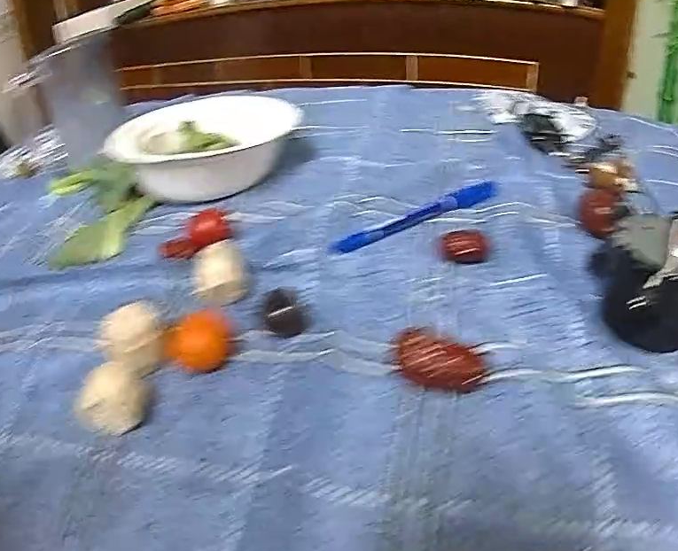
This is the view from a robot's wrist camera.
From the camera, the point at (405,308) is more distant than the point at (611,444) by 8.9 centimetres.
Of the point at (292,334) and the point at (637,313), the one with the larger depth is the point at (292,334).
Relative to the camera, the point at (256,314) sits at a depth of 30.7 centimetres.
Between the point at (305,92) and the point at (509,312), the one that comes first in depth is the point at (509,312).
